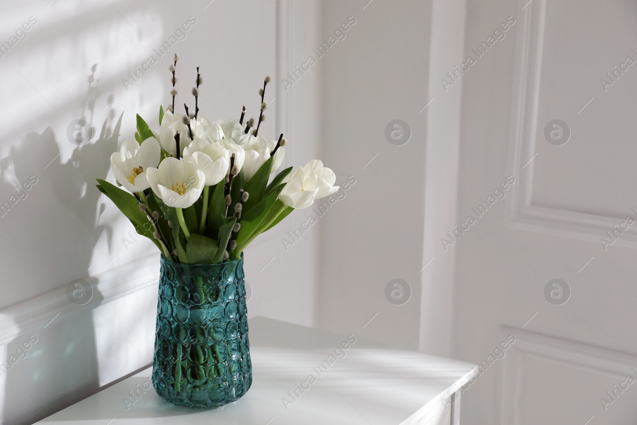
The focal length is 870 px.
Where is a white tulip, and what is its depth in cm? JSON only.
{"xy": [176, 182], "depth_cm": 114.7}
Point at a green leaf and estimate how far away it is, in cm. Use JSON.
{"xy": [130, 210], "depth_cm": 120.8}
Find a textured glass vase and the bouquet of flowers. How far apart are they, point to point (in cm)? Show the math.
Textured glass vase: pixel (202, 334), depth ≈ 120.3 cm
Bouquet of flowers: pixel (208, 181), depth ≈ 114.8 cm
Offset across the image ≈ 21.0 cm
Depth offset = 120.3 - 114.8 = 5.5 cm
Straight-line distance = sqrt(offset across the image^2 + depth offset^2) = sqrt(21.0^2 + 5.5^2) = 21.7 cm
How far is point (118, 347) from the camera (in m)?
1.378
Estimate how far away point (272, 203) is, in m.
1.205
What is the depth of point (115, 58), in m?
1.315
